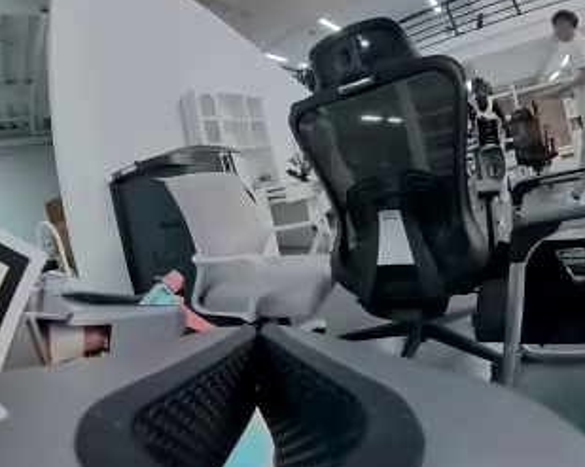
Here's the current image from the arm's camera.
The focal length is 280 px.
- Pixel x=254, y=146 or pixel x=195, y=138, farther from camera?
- pixel x=254, y=146
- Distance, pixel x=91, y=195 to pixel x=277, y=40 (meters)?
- approximately 6.20 m
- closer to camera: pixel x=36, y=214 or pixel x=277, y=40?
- pixel x=36, y=214
